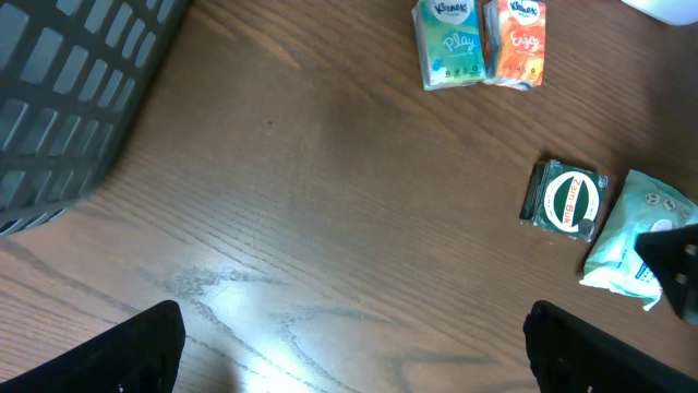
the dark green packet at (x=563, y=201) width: 67 millimetres
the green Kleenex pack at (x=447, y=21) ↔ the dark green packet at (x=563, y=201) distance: 192 millimetres
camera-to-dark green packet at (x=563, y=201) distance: 324 millimetres
